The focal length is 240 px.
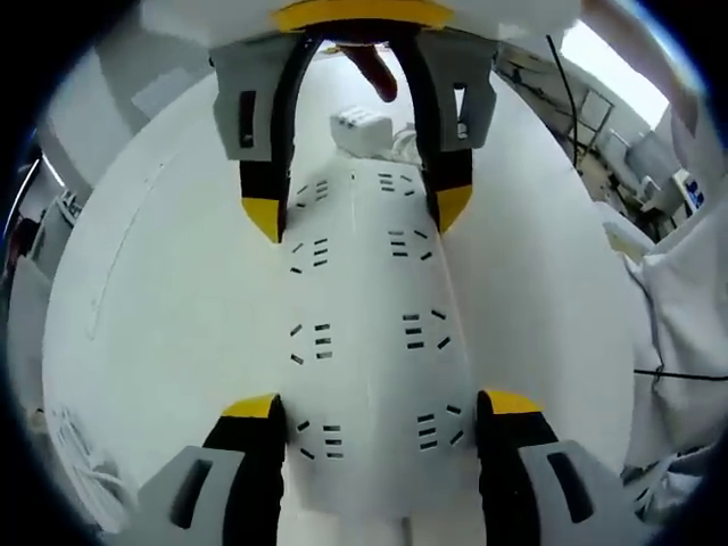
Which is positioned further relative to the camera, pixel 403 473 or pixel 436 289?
pixel 436 289

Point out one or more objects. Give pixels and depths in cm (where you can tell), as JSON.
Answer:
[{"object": "white desk", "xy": [159, 284]}, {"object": "white power strip", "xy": [366, 341], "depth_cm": 10.1}, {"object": "charger", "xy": [358, 127], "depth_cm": 16.2}]

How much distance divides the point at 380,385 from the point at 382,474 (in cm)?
4.1

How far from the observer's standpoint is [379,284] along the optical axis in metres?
0.111

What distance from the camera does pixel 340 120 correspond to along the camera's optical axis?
16.7 centimetres

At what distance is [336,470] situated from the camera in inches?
3.11

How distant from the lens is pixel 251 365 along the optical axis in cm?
12.4

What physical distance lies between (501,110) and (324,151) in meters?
0.273

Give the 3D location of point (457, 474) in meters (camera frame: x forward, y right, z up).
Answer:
(0.079, 0.038, -0.087)

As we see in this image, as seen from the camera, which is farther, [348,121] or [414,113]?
[348,121]

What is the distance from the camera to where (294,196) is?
14.6cm

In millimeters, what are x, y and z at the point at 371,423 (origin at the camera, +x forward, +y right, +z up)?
(87, -1, -57)

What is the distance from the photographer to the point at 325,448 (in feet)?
0.274

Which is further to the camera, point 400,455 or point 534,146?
point 534,146

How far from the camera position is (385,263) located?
11.5cm

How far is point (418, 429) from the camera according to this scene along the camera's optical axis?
8.7cm

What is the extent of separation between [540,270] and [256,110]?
0.635ft

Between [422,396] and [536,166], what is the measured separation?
0.836 feet
